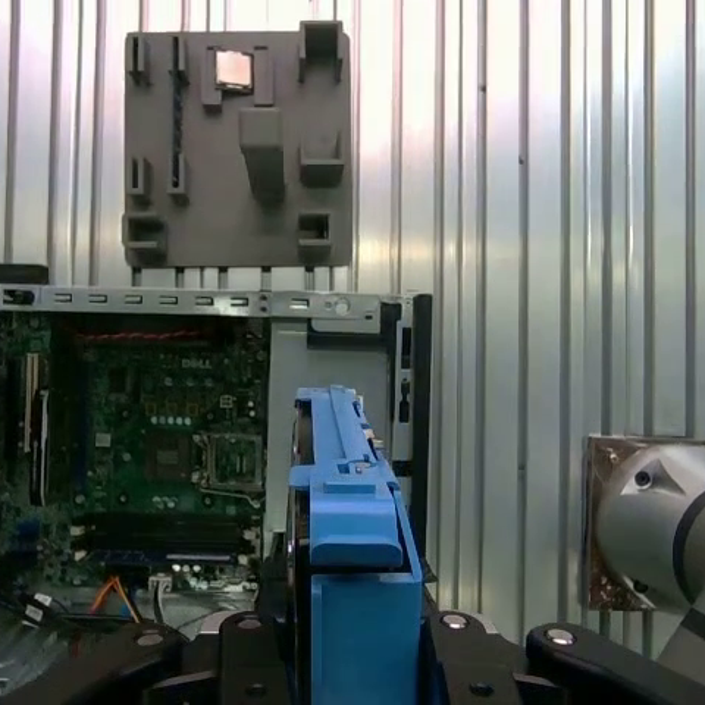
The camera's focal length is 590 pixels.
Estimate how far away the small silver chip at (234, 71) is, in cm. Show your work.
Real span ≈ 3.5 cm
Edges: (234, 52), (234, 90)
Span in pixels = 90 - 52 = 38 px
Distance = focal length × real span / span in pixels = 590 × 3.5 / 38 = 54.3 cm
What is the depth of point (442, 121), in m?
0.546
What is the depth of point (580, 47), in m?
0.549
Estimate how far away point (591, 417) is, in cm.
54.1
